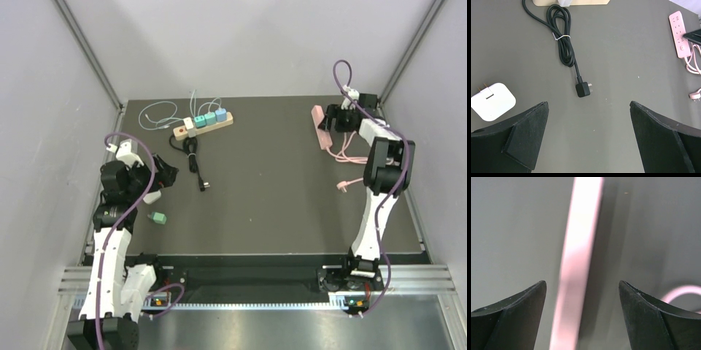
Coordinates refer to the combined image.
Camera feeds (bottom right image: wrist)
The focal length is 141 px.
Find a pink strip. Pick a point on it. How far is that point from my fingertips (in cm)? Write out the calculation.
Where the fingertips would meet: pixel (582, 284), depth ≈ 14.9 cm
Pink strip: pixel (575, 267), depth ≈ 14.4 cm
Forward = object depth - fingertip depth = 14.4 - 14.9 = -0.5 cm
Right of the fingertips ≈ -0.7 cm
Down from the fingertips ≈ -1.8 cm
Straight-line distance = √(forward² + right² + down²) = √((-0.5)² + (-0.7)² + (-1.8)²) = 2.0 cm
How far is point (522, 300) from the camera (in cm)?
9.3
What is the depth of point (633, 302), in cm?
10.8
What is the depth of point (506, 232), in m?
0.23
